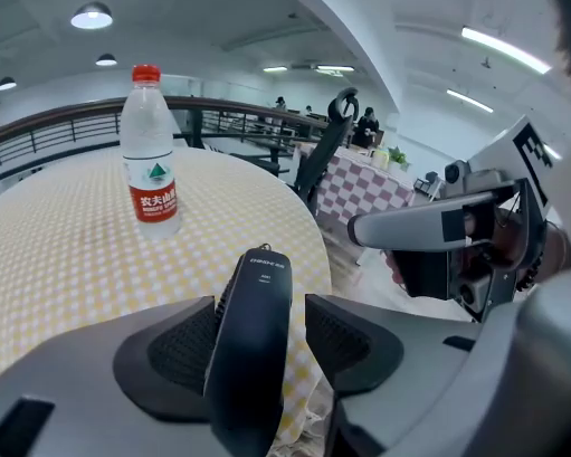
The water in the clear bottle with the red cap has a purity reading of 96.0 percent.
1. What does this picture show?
A gripper holds a dark, elongated object over a table with a yellow checked cloth, where a clear plastic bottle stands, in a large white room with ceiling lights.
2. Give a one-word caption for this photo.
Gripping
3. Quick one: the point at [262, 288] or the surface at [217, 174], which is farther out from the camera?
It's the surface at [217, 174].
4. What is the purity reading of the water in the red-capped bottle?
The purity reading of the water is 96.0 percent.
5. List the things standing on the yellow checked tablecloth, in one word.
Bottle
